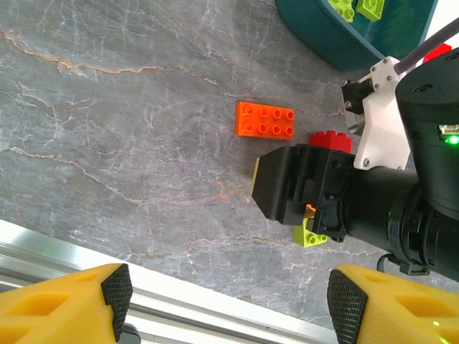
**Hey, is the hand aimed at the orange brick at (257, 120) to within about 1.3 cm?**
no

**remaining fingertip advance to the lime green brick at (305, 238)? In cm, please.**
roughly 17.1 cm

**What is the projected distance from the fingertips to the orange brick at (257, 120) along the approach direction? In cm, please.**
roughly 20.1 cm

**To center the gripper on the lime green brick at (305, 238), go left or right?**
right

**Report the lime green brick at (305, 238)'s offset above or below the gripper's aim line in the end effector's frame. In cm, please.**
12.1 cm down

